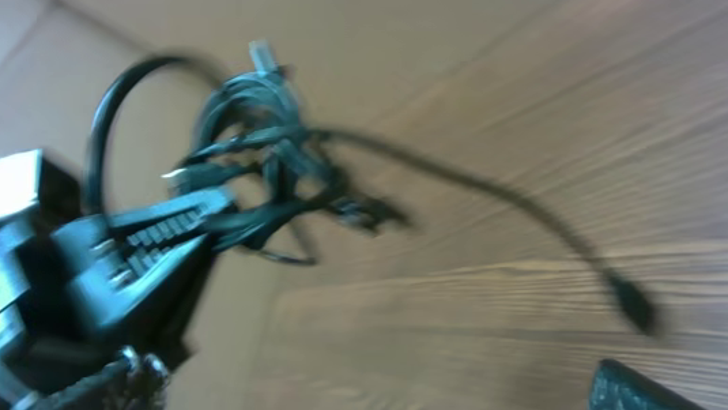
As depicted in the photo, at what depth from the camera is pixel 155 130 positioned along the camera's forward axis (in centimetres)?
98.9

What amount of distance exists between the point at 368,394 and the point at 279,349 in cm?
36.1

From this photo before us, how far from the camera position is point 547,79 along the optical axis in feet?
1.786

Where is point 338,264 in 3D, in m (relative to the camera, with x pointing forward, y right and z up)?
(0.833, -0.048, -0.113)

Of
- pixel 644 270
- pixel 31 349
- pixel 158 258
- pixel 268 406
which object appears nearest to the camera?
pixel 31 349

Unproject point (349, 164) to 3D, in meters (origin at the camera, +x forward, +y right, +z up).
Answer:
(0.996, -0.032, 0.091)

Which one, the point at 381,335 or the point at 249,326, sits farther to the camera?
the point at 249,326

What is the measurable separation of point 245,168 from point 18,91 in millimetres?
906

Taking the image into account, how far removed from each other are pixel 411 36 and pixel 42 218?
621 mm

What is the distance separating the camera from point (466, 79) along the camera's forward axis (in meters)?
0.711

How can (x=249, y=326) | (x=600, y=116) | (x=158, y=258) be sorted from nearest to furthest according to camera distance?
(x=158, y=258)
(x=600, y=116)
(x=249, y=326)

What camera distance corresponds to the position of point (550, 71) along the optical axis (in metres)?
0.545

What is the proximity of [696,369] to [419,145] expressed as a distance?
0.528 meters

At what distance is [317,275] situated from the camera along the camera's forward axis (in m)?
0.892

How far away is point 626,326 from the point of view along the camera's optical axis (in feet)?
1.119

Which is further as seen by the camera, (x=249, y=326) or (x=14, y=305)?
(x=249, y=326)

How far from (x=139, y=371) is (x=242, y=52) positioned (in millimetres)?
882

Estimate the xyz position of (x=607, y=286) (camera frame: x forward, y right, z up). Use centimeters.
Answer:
(36.7, 20.9, -7.0)

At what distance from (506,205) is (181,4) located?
0.676 meters

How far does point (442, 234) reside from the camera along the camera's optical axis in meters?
0.594

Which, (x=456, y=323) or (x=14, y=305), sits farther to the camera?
(x=456, y=323)

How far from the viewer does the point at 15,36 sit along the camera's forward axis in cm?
88.2

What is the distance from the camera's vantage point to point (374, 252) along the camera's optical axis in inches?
28.79
